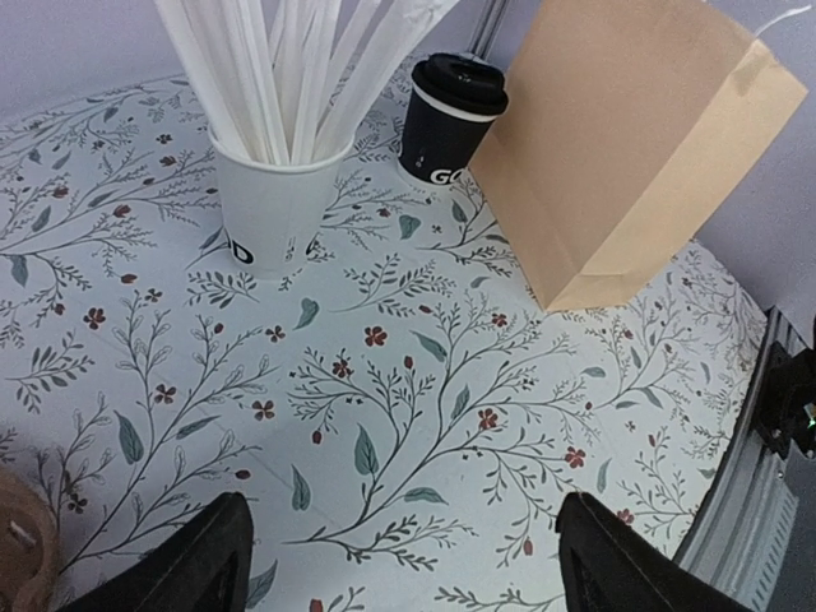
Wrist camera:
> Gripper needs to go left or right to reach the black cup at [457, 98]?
Confirmed: right.
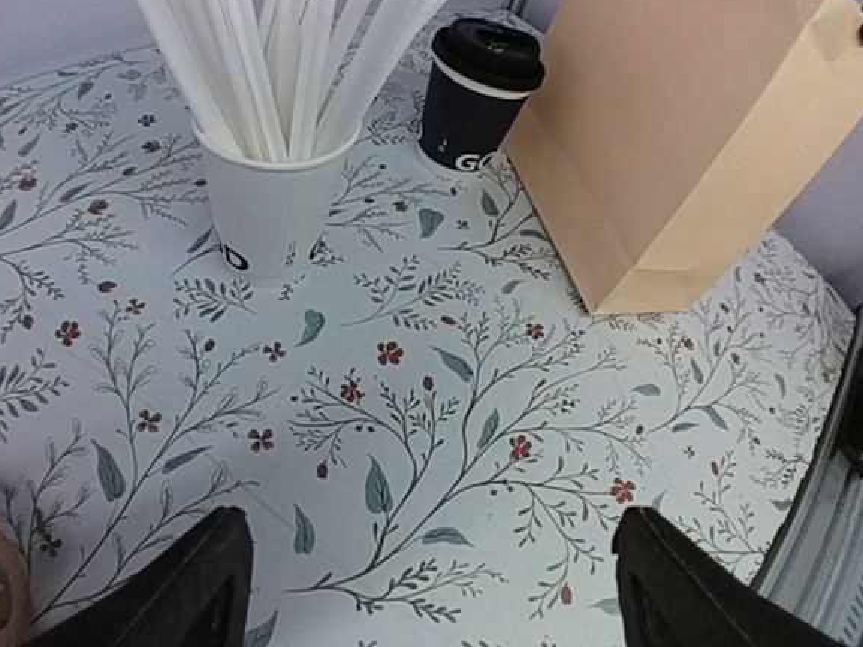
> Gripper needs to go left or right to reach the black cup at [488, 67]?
Confirmed: right.
